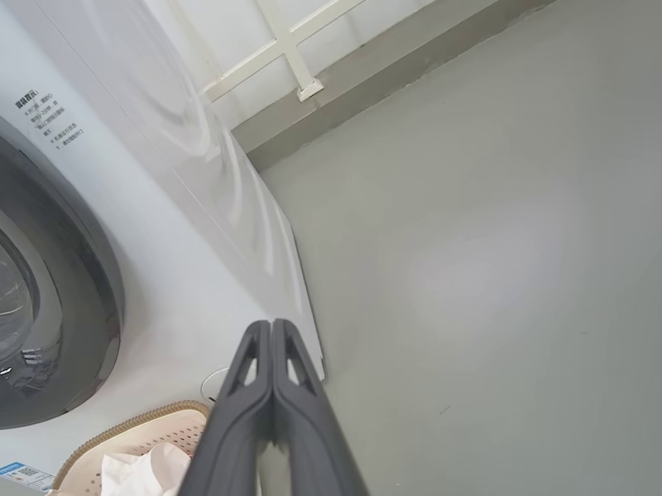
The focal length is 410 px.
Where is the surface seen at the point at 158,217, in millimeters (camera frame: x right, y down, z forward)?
(-166, -30, 376)

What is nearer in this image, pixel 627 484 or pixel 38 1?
pixel 38 1

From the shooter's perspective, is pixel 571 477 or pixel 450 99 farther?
pixel 450 99

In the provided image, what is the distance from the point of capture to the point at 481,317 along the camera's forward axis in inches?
23.22

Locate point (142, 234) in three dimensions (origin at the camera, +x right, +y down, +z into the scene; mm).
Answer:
(-185, -15, 381)

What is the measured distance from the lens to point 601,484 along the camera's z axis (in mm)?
397

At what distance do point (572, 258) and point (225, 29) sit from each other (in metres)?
1.059

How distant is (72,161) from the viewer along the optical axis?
12.98 inches

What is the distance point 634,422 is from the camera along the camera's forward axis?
427mm

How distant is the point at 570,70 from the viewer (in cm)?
92.1

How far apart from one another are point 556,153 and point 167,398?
29.23 inches

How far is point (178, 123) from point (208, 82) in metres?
0.812

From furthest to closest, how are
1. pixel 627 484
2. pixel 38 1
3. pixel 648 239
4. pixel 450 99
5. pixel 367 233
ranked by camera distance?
pixel 450 99, pixel 367 233, pixel 648 239, pixel 627 484, pixel 38 1

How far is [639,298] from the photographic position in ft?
1.720

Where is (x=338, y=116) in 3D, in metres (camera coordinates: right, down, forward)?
(0.012, -0.362, 1.205)

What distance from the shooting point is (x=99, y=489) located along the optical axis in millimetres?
520

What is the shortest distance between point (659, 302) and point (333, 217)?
0.559m

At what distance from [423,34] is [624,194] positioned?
760 millimetres

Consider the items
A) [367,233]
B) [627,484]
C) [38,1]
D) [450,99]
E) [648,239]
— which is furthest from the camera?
[450,99]

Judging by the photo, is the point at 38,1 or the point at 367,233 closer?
the point at 38,1

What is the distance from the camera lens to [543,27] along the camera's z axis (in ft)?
3.588

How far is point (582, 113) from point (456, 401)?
584 millimetres

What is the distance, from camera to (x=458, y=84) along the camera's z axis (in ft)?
3.554
